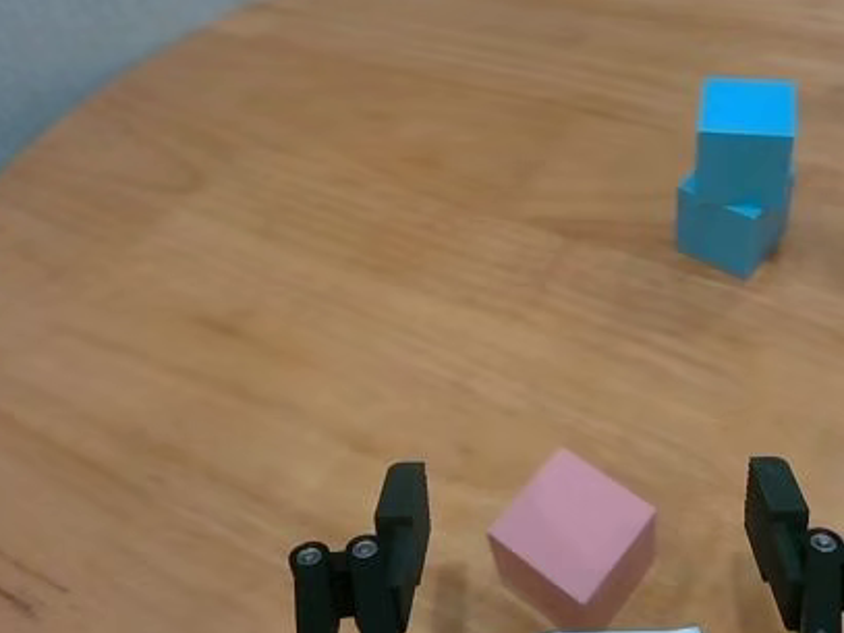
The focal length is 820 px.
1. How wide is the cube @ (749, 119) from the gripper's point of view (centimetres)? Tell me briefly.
For the cube @ (749, 119), the width is 2.9 centimetres.
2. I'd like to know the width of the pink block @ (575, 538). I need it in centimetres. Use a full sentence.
To grasp the pink block @ (575, 538), the gripper must open about 3.8 centimetres.
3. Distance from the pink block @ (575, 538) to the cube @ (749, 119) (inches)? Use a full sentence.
In the real scene, the cube @ (749, 119) and the pink block @ (575, 538) are separated by 5.5 inches, point to point.
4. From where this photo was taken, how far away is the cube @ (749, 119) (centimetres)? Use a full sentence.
Seen from the camera, the cube @ (749, 119) lies at a depth of 25.5 centimetres.
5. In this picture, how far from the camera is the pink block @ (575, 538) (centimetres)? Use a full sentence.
The distance from the camera to the pink block @ (575, 538) is 19.5 centimetres.
